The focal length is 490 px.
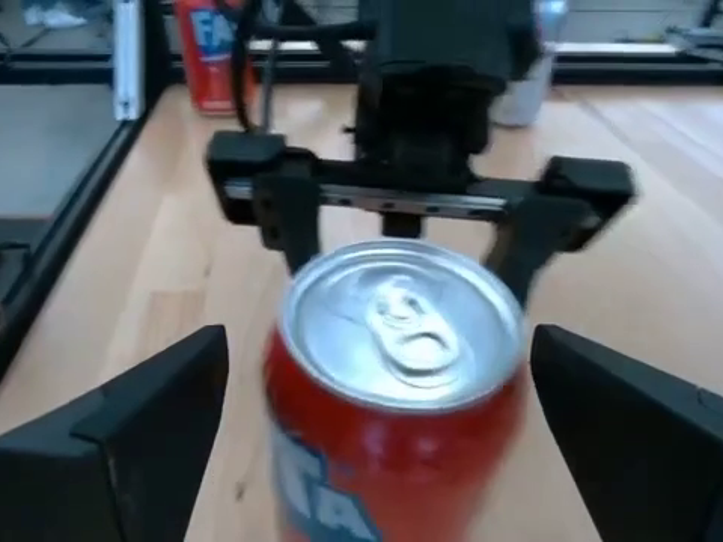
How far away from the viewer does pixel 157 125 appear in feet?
1.61

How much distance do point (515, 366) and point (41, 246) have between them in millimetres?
331

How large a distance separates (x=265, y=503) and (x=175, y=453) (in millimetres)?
133

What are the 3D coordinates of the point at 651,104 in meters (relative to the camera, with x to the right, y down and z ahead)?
(0.326, -0.188, 0.572)

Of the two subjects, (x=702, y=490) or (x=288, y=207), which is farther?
(x=288, y=207)

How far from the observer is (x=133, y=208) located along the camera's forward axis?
1.195 ft

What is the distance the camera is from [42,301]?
28.6cm

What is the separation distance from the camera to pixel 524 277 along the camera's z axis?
8.33 inches

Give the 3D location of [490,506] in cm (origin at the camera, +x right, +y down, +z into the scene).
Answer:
(5.1, 9.5, 19.9)

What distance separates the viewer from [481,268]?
0.12 m

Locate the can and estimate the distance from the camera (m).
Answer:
[402, 378], 0.094 m

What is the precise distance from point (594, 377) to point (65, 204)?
384 millimetres

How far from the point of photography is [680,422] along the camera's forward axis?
0.07 metres

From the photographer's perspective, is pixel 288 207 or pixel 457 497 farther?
pixel 288 207

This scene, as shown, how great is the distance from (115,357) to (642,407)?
24.4 cm

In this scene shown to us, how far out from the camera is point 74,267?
30.8 cm

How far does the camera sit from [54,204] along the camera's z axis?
0.36 m

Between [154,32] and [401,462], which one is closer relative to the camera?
[401,462]
